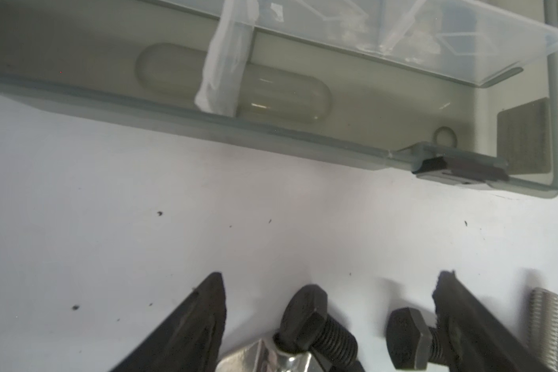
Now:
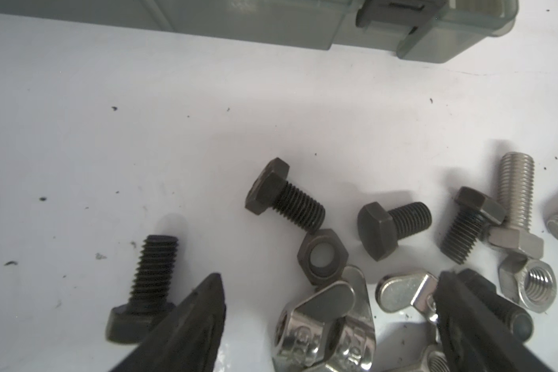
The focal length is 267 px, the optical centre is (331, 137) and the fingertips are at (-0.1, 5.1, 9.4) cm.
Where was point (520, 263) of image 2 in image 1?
out of view
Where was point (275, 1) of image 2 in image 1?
[342, 152]
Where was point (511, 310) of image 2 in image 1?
out of view
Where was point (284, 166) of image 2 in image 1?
[323, 296]
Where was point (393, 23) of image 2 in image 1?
[449, 179]
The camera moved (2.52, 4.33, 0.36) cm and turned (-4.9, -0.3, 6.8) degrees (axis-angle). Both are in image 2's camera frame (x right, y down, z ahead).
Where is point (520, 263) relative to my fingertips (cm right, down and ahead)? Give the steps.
In image 1: out of view, so can't triangulate
Depth ≈ 14.0 cm
Right of the camera ≈ 10.0 cm
Down from the camera ≈ 6.2 cm
Offset = (right, down, depth) - fingertips = (10.0, 6.2, 14.0) - (-0.1, 5.1, 9.4) = (10.1, 1.1, 4.6) cm
Would the fingertips close on that exact spot? no
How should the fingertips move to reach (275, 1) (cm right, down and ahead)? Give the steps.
In image 1: (342, 152)
Lens distortion: small, but non-square pixels can throw off triangulation
Depth ≈ 9.7 cm
Right of the camera ≈ -2.1 cm
Down from the camera ≈ -4.6 cm
Offset = (right, down, depth) - fingertips = (-2.1, -4.6, 9.7) - (-0.1, 5.1, 9.4) = (-2.0, -9.7, 0.3) cm
Would the fingertips close on that exact spot? no
